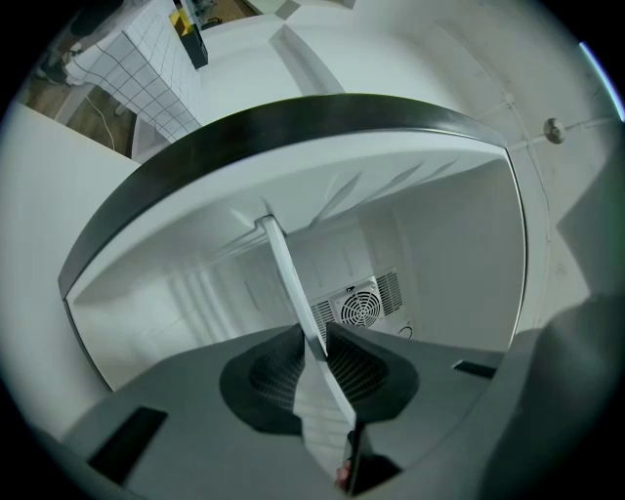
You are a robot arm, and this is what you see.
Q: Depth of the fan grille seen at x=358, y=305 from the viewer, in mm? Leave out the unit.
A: 265
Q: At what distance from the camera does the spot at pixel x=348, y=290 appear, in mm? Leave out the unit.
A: 268
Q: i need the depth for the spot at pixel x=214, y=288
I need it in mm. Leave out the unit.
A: 229
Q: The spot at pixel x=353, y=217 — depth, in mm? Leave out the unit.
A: 261
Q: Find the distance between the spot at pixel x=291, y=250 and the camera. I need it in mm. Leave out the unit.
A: 252
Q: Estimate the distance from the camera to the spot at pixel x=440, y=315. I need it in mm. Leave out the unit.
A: 223
